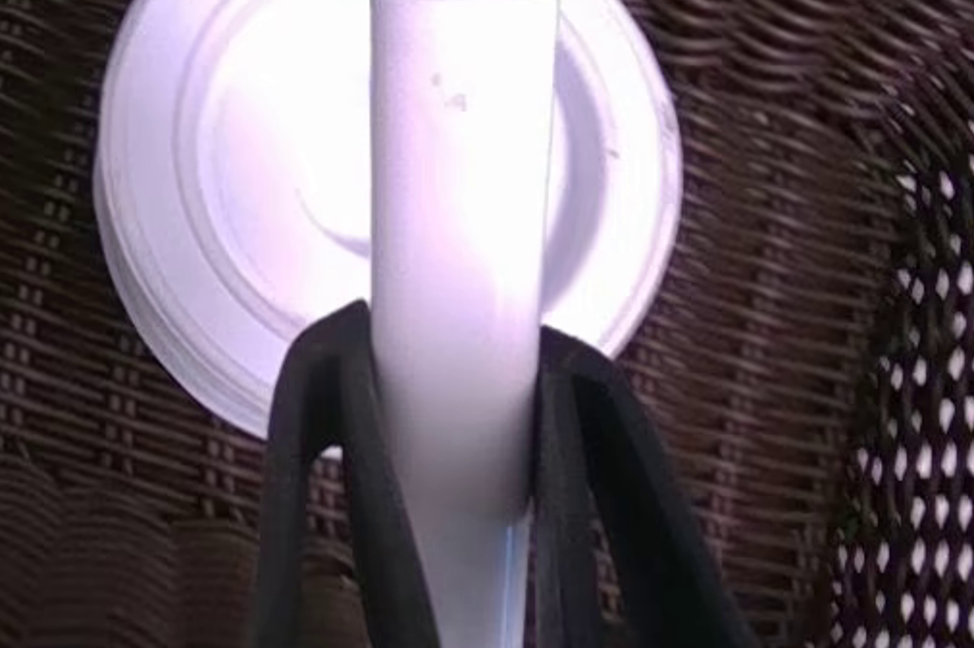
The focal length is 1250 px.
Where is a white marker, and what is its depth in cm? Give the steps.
Pixel: (461, 177)
Edge pixels: (372, 318), (541, 319)
Apparent span = √((541 - 372)² + (319 - 318)²) = 169 px
Actual span ≈ 1.5 cm
Depth = focal length · actual span / apparent span = 1250 · 1.5 / 169 = 11.1 cm
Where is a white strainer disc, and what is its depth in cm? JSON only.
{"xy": [235, 156], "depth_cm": 22.6}
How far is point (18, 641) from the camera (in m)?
0.18
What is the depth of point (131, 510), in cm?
24.1
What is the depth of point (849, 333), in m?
0.28
